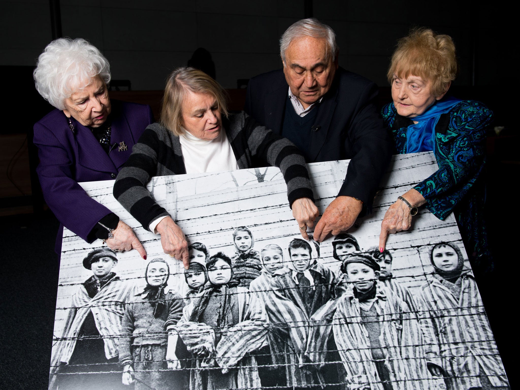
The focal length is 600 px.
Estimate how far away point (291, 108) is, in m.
1.858
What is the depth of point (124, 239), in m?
1.508
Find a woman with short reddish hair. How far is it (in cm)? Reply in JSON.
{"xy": [441, 136], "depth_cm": 161.1}
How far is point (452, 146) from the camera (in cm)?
159.5
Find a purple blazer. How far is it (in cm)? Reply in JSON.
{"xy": [83, 164], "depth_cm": 168.7}
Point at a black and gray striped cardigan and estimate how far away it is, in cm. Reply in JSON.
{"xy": [171, 163], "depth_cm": 167.8}
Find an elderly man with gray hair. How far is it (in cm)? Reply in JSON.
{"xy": [324, 118], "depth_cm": 180.0}
